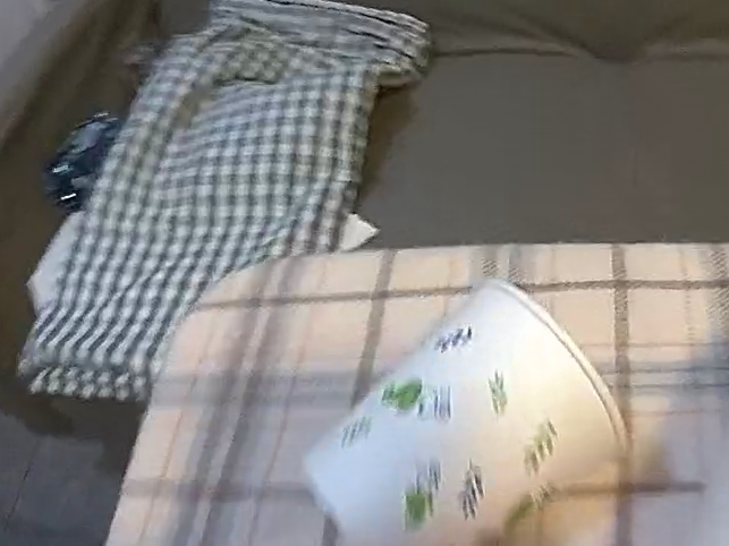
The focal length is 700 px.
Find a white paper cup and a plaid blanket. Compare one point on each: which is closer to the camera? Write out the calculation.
White paper cup: pixel (497, 412), depth ~ 18.7 cm
Plaid blanket: pixel (232, 162), depth ~ 61.8 cm
Comparison: 18.7 < 61.8
Closer to the camera: white paper cup
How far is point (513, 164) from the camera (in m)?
0.641
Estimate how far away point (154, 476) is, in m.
0.256
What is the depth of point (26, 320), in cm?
65.0
